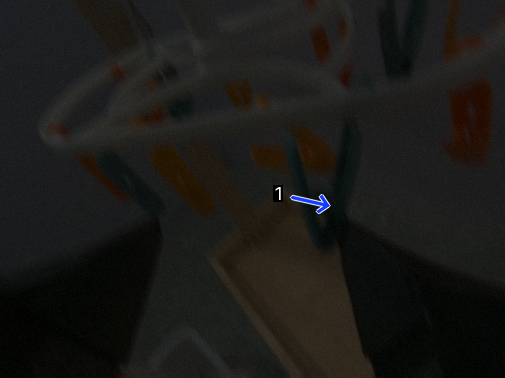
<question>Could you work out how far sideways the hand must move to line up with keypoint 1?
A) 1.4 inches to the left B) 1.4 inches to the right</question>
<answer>B)</answer>
